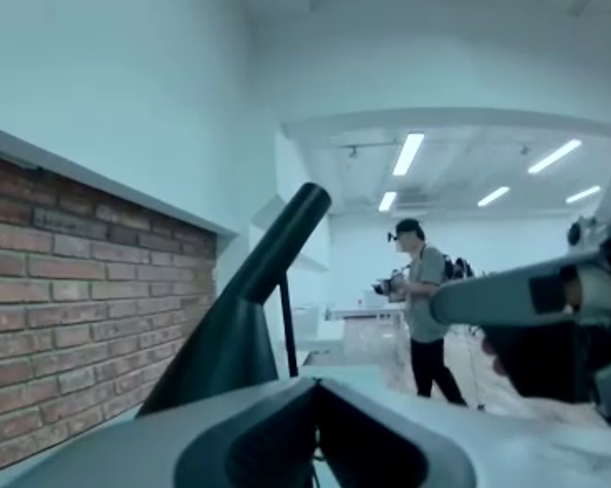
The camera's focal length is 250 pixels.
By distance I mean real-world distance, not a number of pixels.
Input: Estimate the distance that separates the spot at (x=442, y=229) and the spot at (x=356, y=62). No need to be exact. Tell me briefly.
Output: 4.0 metres or so.
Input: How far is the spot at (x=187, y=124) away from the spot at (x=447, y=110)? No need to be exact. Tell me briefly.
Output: Close to 1.4 metres.
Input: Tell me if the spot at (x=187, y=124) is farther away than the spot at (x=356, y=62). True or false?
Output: False.
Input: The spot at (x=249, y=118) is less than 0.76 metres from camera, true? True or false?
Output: False.
